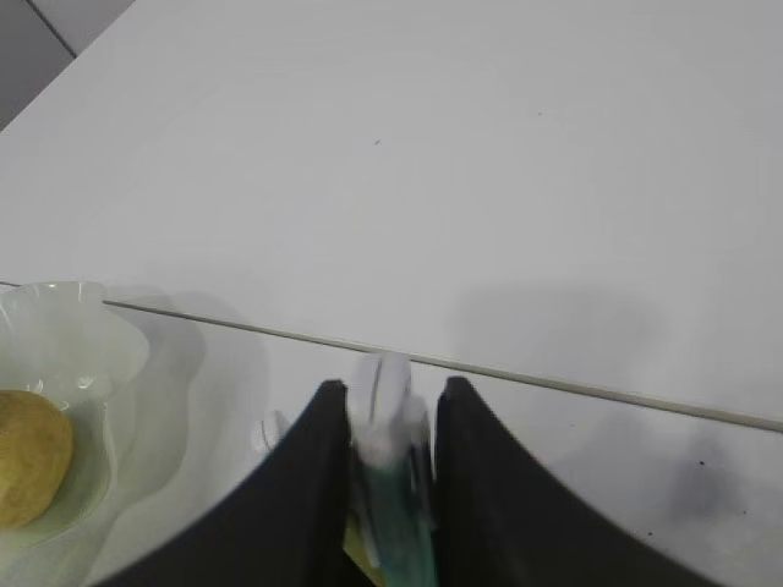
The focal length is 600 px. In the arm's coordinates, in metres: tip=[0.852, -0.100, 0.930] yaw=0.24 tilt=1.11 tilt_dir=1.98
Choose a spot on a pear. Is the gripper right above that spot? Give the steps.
Pear: pixel (37, 433)
Spot straight below the gripper: (387, 395)
Gap right in the picture: about -0.231 m
Gap up in the picture: about 0.074 m (measured parallel to the ground, though from here the point appears below the landing spot)
Picture right, in the arm's axes = (cos(yaw), sin(yaw)) = (cos(0.24), sin(0.24)) = (0.971, 0.238)
Picture up, in the arm's axes = (-sin(yaw), cos(yaw)) = (-0.238, 0.971)
Move = gap right * picture right + gap up * picture up = -0.231 * (0.971, 0.238) + 0.074 * (-0.238, 0.971) = (-0.242, 0.017) m
Goal = tip + move = (0.852, -0.100) + (-0.242, 0.017) = (0.610, -0.083) m
Distance to move = sqrt((-0.242)^2 + 0.017^2) = 0.243 m
Lined up (within 0.02 m)? 0.243 >= 0.02, so no
